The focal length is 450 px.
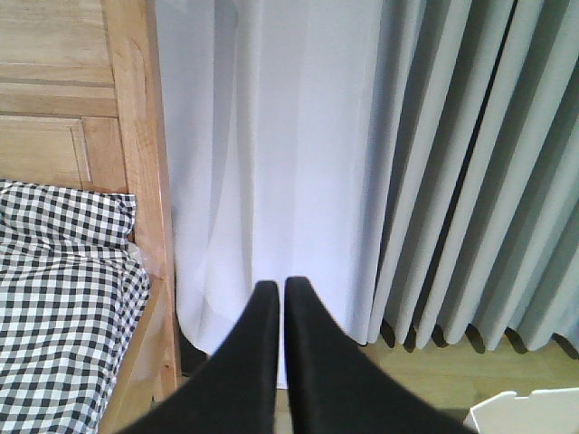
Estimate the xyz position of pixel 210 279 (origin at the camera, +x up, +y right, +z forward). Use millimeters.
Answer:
(-180, -155, 998)

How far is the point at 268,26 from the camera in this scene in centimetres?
77.8

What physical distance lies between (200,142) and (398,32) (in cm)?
45.3

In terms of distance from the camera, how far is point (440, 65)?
0.915 m

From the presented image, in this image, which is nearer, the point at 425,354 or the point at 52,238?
the point at 52,238

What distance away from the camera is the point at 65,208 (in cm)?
80.6

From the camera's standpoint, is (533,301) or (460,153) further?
(533,301)

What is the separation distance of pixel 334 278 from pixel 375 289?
10.02 inches

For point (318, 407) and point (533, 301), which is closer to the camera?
point (318, 407)

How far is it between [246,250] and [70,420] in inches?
18.96

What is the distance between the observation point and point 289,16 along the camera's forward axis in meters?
0.795

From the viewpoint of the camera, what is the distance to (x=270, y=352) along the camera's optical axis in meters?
0.083

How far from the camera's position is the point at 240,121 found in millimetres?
866

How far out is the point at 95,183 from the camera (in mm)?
837

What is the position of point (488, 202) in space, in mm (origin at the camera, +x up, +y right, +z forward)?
(-7, 515, 1119)

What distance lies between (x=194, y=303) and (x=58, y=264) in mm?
352

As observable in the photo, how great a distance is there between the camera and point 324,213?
3.142 feet

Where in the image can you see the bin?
(534, 411)
